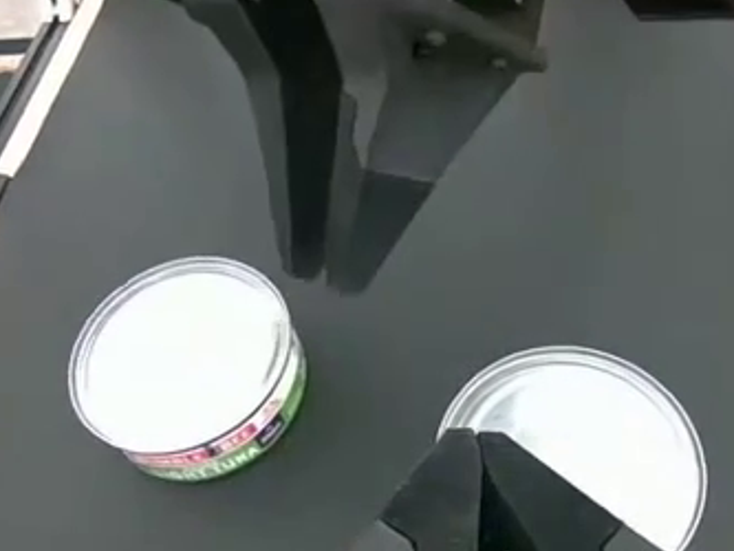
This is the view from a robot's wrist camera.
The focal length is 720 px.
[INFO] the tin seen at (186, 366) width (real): 8.2 centimeters
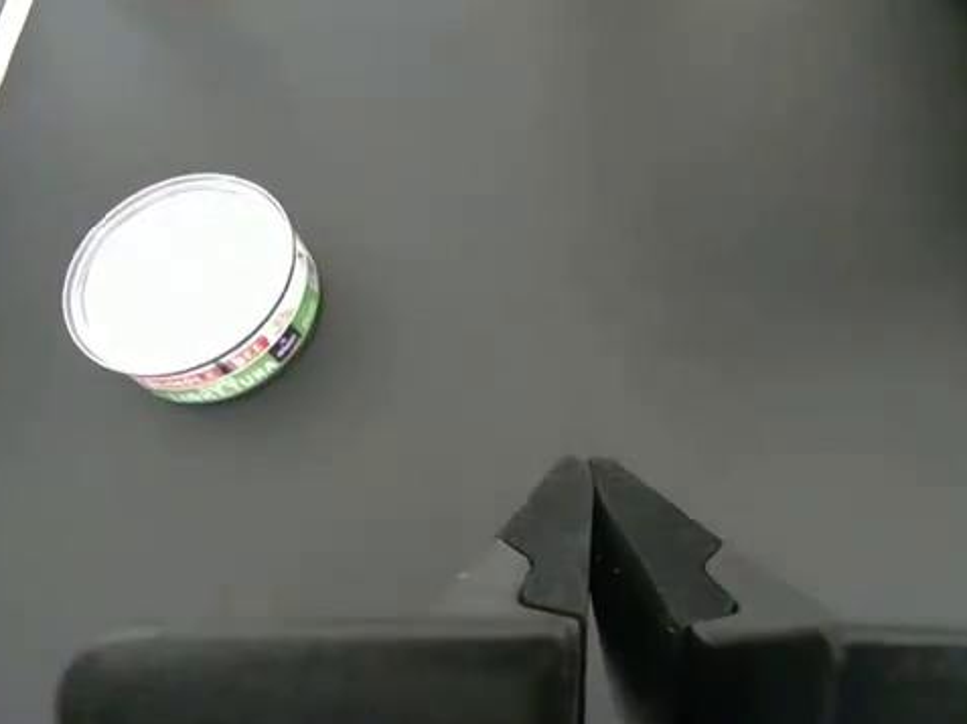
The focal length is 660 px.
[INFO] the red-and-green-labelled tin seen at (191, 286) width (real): 8.1 centimeters
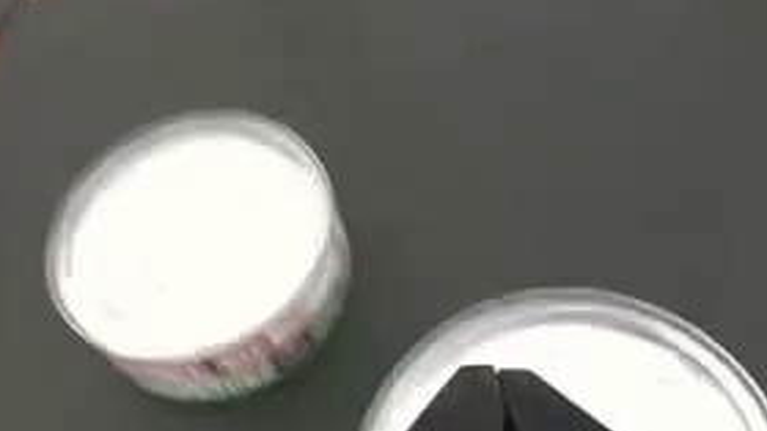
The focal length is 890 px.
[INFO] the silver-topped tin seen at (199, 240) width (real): 8.2 centimeters
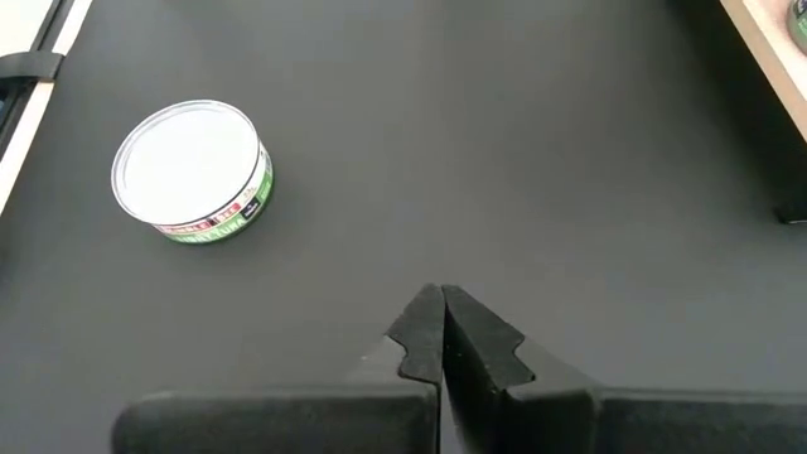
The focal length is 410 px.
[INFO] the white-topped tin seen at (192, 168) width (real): 8.3 centimeters
